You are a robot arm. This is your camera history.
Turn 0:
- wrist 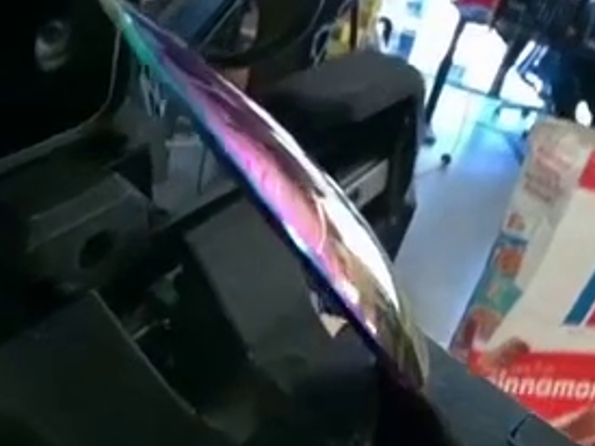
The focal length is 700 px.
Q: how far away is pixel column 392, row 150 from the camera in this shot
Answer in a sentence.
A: Looking through the camera, pixel column 392, row 150 is about 17.9 cm away.
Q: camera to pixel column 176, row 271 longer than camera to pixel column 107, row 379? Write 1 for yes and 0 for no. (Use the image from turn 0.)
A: 1
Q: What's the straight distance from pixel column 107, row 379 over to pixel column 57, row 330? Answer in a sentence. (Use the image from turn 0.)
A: distance from pixel column 107, row 379 to pixel column 57, row 330 is roughly 1.0 cm
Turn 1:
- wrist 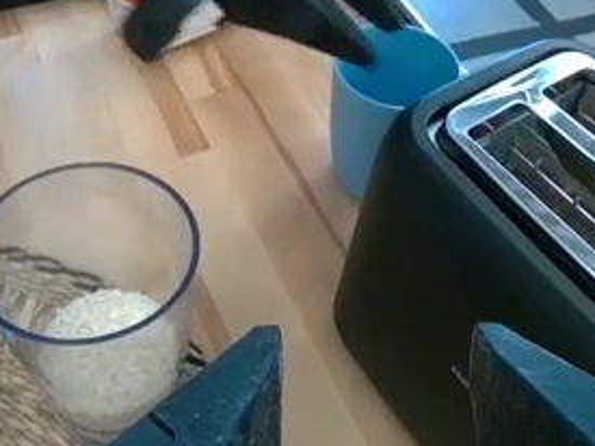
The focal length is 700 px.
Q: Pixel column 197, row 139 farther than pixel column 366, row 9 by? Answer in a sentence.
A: Subtracting the depth of pixel column 366, row 9 from that of pixel column 197, row 139 gives 14.5 cm.
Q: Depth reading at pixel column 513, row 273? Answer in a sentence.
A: Pixel column 513, row 273 sits 25.5 cm from the camera.
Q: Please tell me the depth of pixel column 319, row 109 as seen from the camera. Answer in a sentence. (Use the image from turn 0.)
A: The photo places pixel column 319, row 109 at a depth of 15.1 cm.
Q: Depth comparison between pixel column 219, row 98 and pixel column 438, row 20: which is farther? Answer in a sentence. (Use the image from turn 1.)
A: Looking at pixel column 219, row 98 and pixel column 438, row 20, the one further back is pixel column 438, row 20.
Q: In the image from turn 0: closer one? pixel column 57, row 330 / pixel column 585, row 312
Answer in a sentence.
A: Of the two, pixel column 57, row 330 and pixel column 585, row 312, the one nearest the camera is pixel column 57, row 330.
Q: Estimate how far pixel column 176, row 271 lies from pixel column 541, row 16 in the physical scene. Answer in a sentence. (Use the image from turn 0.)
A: Pixel column 541, row 16 and pixel column 176, row 271 are 459.7 cm apart.
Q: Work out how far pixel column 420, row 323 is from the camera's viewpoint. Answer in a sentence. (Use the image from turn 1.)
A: The distance from the camera to pixel column 420, row 323 comes out to 32.1 cm.
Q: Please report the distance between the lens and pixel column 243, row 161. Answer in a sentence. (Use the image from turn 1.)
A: Pixel column 243, row 161 lies at roughly 50.8 cm from the camera.
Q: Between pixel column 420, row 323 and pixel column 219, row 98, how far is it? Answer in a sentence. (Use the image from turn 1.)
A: A string stretched from pixel column 219, row 98 to pixel column 420, row 323 would measure 28.8 cm.
